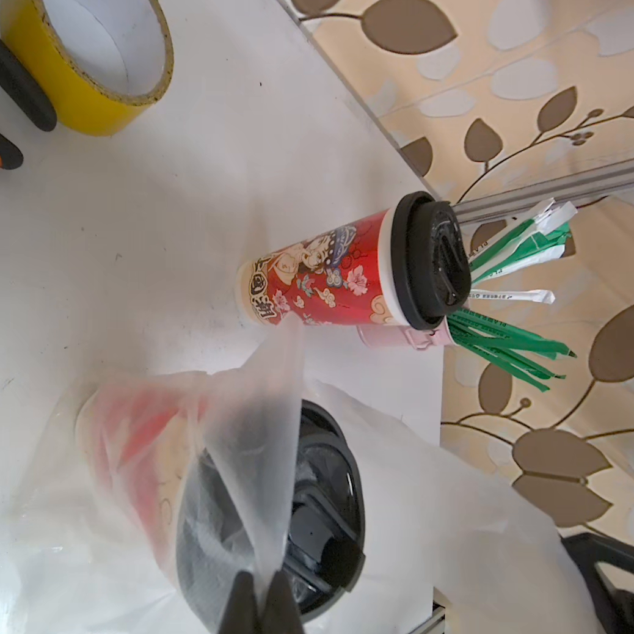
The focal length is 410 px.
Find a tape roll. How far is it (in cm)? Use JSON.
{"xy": [102, 64], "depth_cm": 28.2}
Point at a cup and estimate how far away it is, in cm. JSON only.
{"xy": [383, 270], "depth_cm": 27.6}
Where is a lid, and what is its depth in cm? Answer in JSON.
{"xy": [429, 260], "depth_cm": 27.2}
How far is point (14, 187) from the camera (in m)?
0.246
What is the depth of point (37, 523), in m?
0.250
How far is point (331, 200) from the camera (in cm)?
50.1
